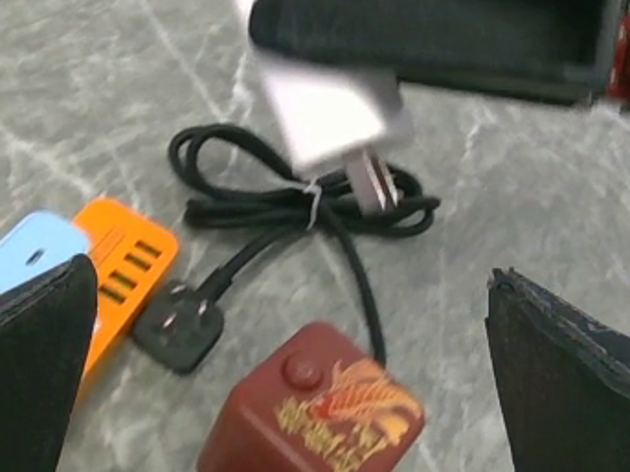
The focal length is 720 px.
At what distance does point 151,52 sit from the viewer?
475mm

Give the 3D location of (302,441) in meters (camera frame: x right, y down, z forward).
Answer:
(-0.004, 0.066, 0.236)

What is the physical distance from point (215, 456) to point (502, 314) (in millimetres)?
152

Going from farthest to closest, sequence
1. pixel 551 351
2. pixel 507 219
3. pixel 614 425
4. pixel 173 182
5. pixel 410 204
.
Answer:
pixel 507 219, pixel 410 204, pixel 173 182, pixel 551 351, pixel 614 425

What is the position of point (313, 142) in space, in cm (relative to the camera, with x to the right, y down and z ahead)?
(0.0, -2.3, 17.3)

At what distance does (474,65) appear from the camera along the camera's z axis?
14.8 centimetres

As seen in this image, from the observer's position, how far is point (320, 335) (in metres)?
0.27

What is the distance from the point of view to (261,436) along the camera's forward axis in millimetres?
236

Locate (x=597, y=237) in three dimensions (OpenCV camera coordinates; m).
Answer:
(0.211, 0.001, 0.535)

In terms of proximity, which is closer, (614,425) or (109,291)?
(614,425)

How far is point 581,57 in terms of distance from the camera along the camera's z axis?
13.9cm

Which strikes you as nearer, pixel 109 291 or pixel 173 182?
pixel 109 291

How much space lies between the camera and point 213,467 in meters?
0.26

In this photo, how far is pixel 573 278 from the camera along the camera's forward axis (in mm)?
494

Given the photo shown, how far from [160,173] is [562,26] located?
11.93 inches

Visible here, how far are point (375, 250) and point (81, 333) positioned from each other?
307mm

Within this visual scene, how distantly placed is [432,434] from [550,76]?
0.27 metres

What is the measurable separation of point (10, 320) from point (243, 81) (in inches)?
15.68

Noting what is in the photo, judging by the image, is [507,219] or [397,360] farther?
[507,219]

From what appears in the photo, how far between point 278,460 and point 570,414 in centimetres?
15.0

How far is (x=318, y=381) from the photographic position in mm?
251

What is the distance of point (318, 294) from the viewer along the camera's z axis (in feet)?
1.31

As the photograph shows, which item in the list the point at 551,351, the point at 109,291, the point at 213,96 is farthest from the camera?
the point at 213,96
